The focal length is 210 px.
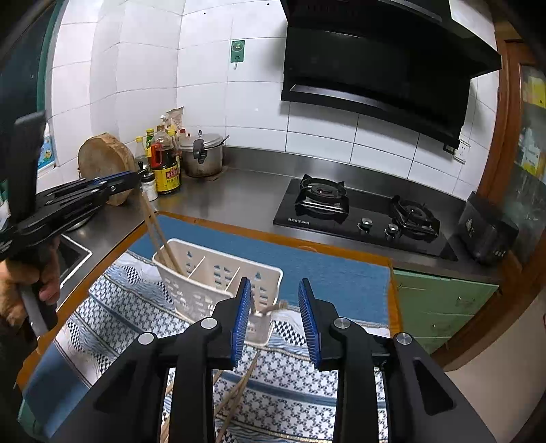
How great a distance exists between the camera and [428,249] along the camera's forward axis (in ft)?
2.053

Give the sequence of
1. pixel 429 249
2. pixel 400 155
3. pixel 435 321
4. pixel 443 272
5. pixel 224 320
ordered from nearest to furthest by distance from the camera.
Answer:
pixel 224 320
pixel 443 272
pixel 429 249
pixel 435 321
pixel 400 155

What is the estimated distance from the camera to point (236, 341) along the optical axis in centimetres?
8.0

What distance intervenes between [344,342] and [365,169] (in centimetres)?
101.7

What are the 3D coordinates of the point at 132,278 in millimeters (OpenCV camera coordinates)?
(-334, 111, 415)

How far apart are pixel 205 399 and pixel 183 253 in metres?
0.313

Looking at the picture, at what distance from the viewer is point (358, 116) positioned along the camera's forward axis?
2.665ft

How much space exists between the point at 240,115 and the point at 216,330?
42.58 inches

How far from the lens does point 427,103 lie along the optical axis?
1.988ft

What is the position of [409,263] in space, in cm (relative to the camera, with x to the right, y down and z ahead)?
(45.0, 10.3, 57.6)

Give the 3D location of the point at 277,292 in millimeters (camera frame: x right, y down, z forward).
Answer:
(8, 83, 281)

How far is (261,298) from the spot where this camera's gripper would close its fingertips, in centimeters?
21.0

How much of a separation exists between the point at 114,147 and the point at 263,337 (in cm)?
77.8

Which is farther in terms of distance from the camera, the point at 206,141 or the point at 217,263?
the point at 206,141

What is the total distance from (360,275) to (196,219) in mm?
515

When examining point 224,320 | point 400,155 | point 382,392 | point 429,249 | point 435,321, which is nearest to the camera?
point 224,320

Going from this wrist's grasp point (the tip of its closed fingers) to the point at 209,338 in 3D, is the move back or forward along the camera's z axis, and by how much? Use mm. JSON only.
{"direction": "back", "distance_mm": 54}

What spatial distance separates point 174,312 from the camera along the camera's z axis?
0.362m

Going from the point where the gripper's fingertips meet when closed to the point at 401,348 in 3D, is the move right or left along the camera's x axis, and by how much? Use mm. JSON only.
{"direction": "right", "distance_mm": 50}

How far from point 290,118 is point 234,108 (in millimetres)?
291

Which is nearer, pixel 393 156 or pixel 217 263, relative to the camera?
pixel 217 263

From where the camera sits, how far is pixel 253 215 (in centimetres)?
71.6

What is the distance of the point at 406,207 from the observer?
780 mm

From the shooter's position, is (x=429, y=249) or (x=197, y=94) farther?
(x=197, y=94)

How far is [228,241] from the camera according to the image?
0.539 m

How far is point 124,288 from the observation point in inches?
15.17

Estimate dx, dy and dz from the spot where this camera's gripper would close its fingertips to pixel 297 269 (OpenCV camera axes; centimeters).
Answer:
(5.6, 5.0, 34.6)
